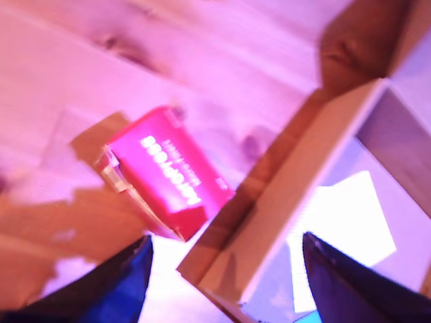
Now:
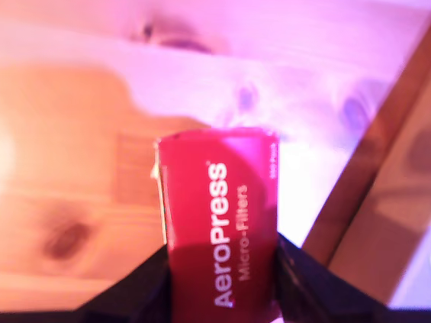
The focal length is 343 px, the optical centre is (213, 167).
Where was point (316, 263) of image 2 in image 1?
on the gripper
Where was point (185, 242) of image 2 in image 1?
moved
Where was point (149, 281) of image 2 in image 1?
on the gripper
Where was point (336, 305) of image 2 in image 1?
on the gripper
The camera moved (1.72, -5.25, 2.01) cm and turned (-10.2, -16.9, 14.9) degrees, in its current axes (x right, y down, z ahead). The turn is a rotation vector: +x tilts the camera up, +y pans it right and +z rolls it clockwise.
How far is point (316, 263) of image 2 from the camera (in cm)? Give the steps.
Match in image 1: it moves with the camera, so can't triangulate
Estimated depth ≈ 10.0 cm
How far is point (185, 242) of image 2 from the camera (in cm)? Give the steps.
Match in image 1: it moved, so can't triangulate
Estimated depth ≈ 9.7 cm
